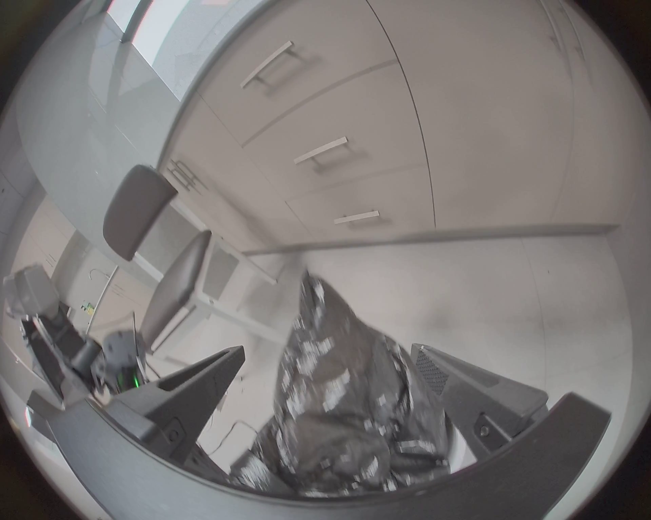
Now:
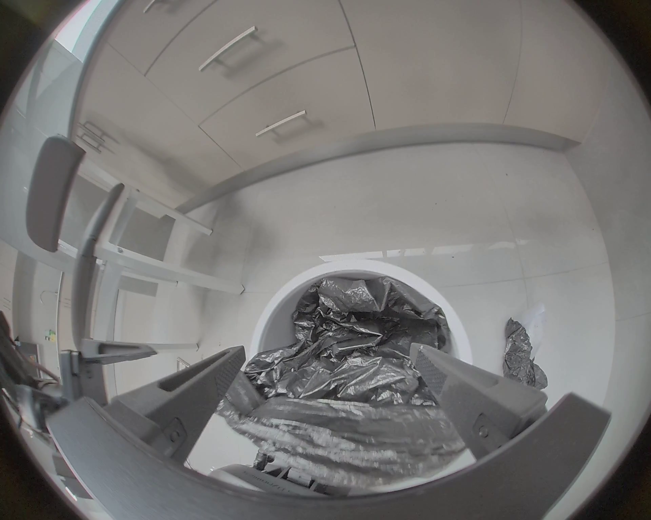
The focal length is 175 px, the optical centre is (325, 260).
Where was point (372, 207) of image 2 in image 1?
[424, 298]
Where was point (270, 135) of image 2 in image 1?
[346, 223]
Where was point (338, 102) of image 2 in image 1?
[407, 207]
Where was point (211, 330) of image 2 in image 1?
[259, 370]
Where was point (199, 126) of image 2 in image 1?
[285, 202]
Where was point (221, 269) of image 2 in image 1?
[280, 321]
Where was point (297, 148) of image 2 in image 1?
[366, 234]
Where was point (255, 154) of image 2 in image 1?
[328, 233]
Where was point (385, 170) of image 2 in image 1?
[439, 263]
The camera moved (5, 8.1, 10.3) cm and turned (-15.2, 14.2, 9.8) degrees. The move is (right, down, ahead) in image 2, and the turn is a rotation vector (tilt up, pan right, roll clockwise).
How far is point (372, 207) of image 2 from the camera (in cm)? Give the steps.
Match in image 1: (424, 298)
Lens distortion: too large to triangulate
Depth: about 45.5 cm
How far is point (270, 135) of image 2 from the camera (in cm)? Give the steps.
Match in image 1: (346, 223)
Lens distortion: too large to triangulate
Depth: about 41.9 cm
